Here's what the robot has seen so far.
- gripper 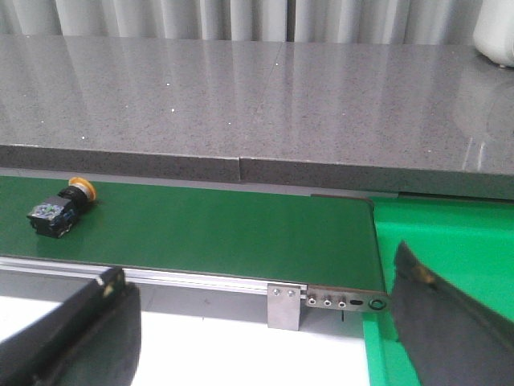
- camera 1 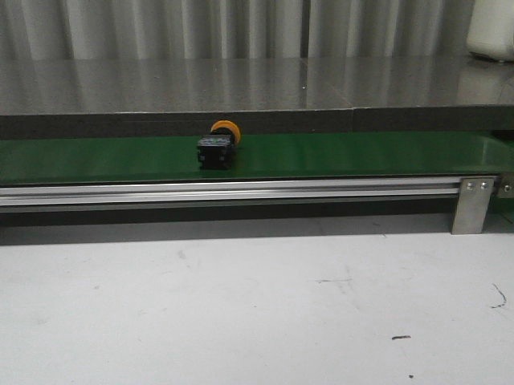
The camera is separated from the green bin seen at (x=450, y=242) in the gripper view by 21 inches.
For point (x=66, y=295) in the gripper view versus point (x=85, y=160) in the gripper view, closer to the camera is point (x=66, y=295) in the gripper view.
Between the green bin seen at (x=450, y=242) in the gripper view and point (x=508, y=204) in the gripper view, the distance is 4 inches.
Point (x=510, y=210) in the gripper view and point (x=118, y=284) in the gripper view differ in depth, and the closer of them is point (x=118, y=284) in the gripper view.
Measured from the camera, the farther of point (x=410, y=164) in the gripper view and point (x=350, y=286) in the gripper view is point (x=410, y=164) in the gripper view.
